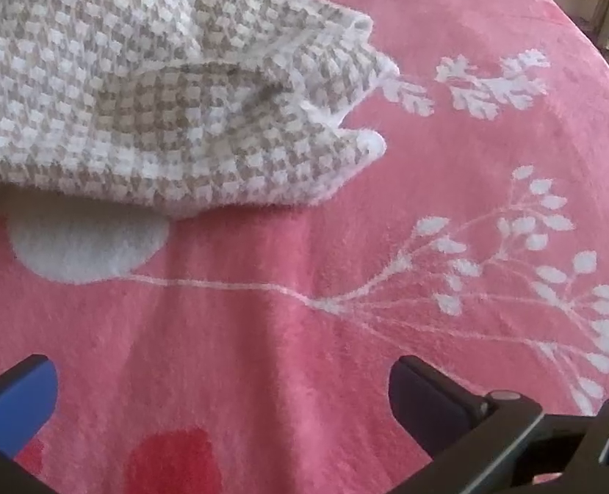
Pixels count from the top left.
**Point [340, 307] from point [51, 442], distance? Report lengths in cm.**
15.2

**Using depth, how far is point [191, 426] from point [512, 132]? Report lengths in cm.**
28.7

**distance from point [150, 103] to point [553, 445]? Report lengths in cm.**
24.1

**Could you figure out which of point [191, 426] and point [512, 132] is farther away?**
point [512, 132]

**which one closer to camera, point [167, 435] or point [553, 445]?**
point [553, 445]

**Looking at this photo, what's the depth of point [340, 307]? Report lengths in cm.**
27.0

